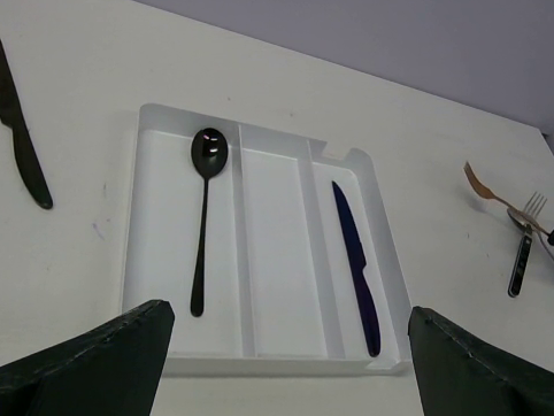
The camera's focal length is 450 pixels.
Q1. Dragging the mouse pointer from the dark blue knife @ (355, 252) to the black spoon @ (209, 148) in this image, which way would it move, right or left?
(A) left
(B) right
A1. A

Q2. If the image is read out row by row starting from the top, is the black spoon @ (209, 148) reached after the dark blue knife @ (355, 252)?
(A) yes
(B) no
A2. B

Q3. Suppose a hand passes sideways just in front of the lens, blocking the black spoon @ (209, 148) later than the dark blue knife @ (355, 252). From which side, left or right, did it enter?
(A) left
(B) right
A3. B

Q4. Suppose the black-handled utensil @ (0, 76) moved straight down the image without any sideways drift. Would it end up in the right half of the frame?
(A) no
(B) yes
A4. A

